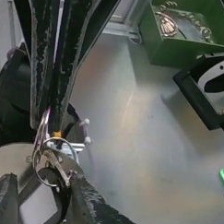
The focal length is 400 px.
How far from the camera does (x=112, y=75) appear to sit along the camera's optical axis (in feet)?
2.435

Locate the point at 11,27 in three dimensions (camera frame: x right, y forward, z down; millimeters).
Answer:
(-186, 727, -154)

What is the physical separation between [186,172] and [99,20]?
51.2 cm

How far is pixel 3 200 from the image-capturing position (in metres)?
0.110

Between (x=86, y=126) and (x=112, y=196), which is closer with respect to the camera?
(x=112, y=196)

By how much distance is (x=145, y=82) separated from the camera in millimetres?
763

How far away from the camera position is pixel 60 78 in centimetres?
14.3

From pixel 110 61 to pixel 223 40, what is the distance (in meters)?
0.273

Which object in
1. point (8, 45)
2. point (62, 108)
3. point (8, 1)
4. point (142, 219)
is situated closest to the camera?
point (62, 108)

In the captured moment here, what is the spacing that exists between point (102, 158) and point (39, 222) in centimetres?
46.2

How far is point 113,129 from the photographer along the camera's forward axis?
65.7cm

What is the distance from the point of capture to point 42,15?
0.136 meters

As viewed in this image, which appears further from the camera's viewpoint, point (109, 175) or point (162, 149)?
point (162, 149)

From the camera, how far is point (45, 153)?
0.490 feet

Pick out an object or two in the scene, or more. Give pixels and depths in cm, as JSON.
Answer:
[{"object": "black tag", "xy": [40, 211], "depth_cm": 15.0}, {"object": "green bin", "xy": [184, 24], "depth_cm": 92.2}]

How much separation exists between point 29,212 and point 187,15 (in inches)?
34.00

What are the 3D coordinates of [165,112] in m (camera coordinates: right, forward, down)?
(0.091, 0.733, 0.001)

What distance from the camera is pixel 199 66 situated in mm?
760
